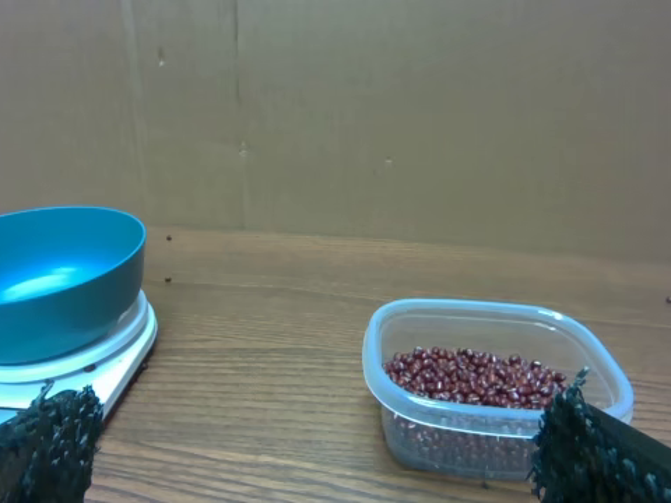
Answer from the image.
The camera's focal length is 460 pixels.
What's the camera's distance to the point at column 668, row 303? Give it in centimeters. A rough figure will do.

Approximately 51 centimeters

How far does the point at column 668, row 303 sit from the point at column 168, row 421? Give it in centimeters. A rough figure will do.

Approximately 53 centimeters

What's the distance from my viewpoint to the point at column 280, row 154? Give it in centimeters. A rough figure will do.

Approximately 59 centimeters

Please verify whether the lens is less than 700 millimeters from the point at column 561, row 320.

Yes

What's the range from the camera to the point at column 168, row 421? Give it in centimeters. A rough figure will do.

Approximately 32 centimeters

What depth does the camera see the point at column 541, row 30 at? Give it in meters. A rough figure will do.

Approximately 0.51 meters

